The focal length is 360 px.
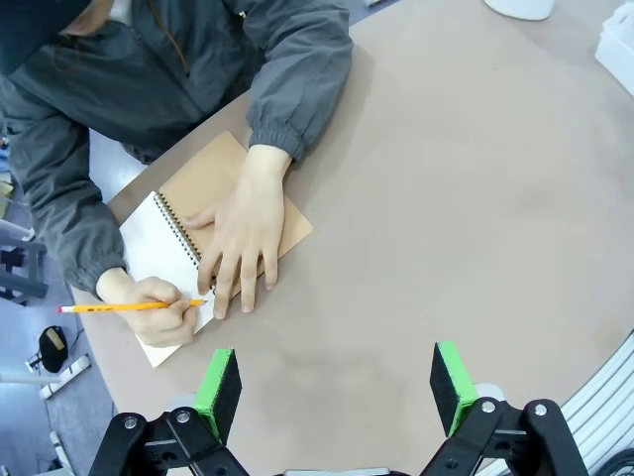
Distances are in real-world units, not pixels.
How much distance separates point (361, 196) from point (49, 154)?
46.1 cm

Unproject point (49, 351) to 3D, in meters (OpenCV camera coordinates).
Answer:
(-1.344, 0.550, 1.395)

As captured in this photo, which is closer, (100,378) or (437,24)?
(437,24)

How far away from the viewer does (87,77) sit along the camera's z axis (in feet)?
1.33

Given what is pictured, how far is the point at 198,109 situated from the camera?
22.24 inches

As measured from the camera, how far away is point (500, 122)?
407 mm

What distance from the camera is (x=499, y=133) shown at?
404mm

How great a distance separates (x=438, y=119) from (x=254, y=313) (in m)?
0.34

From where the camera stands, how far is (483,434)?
0.08 metres

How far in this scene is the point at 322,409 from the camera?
0.38 metres

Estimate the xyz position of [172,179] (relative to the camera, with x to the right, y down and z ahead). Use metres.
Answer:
(-0.209, -0.091, 0.492)

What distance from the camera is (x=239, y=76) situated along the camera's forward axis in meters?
0.56

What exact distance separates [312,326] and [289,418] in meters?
0.11

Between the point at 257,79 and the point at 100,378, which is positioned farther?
the point at 100,378

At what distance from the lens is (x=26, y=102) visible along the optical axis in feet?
1.23

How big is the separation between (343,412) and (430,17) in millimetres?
575

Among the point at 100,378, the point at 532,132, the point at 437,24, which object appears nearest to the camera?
the point at 532,132
